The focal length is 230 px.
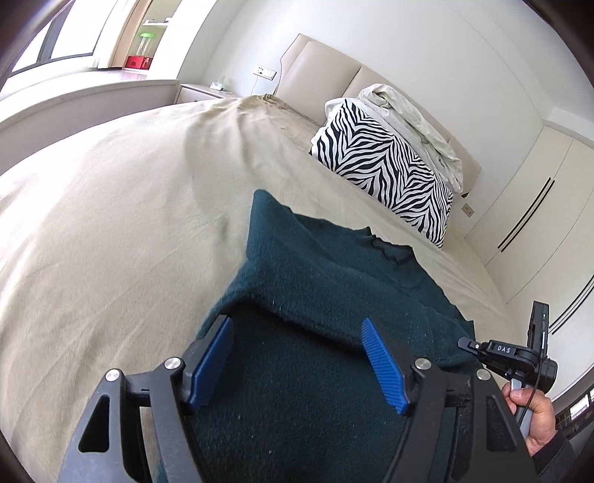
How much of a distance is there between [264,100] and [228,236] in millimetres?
1420

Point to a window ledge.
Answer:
(73, 93)

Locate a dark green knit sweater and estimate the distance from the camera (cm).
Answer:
[334, 290], 22.5 cm

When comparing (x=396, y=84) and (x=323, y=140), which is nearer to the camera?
(x=323, y=140)

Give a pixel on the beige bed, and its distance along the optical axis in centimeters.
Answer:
(111,230), 14.6 centimeters

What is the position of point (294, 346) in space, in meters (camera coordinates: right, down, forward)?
(-0.001, 0.068, 0.167)

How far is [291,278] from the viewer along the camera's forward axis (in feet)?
0.660

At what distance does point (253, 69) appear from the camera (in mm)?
1350

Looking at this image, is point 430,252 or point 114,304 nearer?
point 114,304

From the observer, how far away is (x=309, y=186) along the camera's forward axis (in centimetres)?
43.1

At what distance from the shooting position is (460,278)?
1.985ft

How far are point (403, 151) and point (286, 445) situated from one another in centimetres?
83.6

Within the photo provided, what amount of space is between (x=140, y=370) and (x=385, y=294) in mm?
271

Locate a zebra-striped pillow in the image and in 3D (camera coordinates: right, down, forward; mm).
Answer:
(386, 178), at (289, -253, 664)

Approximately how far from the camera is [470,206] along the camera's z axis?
185.8cm

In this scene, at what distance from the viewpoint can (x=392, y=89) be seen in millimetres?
707

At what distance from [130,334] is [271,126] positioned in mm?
724

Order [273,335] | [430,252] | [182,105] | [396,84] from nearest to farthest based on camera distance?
[273,335]
[182,105]
[430,252]
[396,84]

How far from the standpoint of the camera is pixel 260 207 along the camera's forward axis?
0.246 m

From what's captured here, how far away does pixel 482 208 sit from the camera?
1.821 meters

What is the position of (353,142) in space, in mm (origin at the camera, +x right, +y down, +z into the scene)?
(179, -361, 638)

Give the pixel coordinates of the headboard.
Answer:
[327,71]
